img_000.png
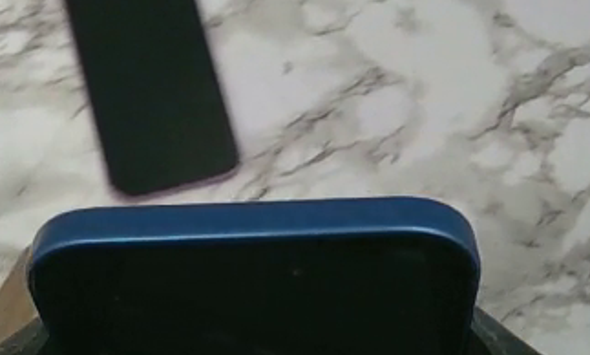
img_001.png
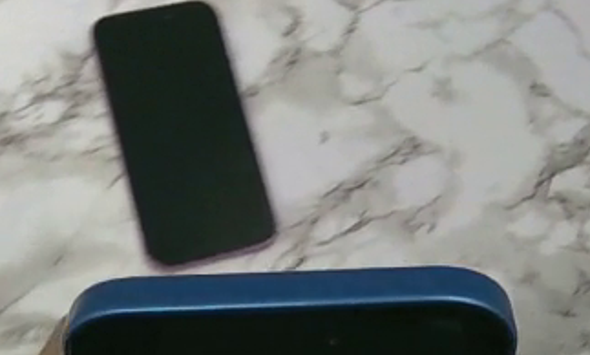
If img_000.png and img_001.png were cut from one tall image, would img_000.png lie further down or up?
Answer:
down
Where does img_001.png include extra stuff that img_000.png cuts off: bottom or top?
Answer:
top
